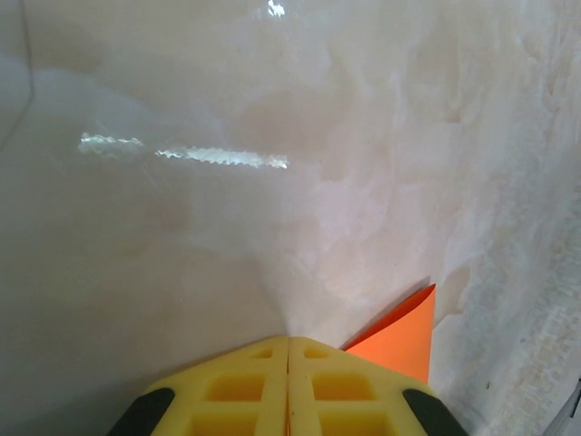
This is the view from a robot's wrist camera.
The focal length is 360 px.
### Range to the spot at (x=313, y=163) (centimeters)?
Its depth is about 8.4 centimeters.

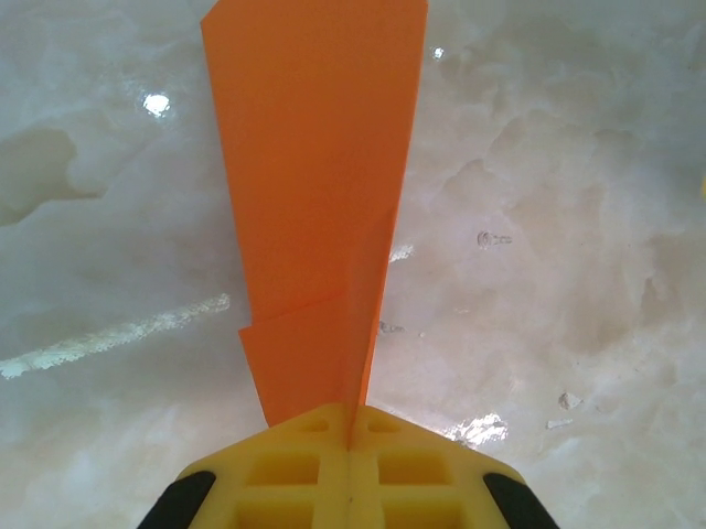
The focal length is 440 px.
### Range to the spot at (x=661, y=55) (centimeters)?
Its depth is about 18.2 centimeters.

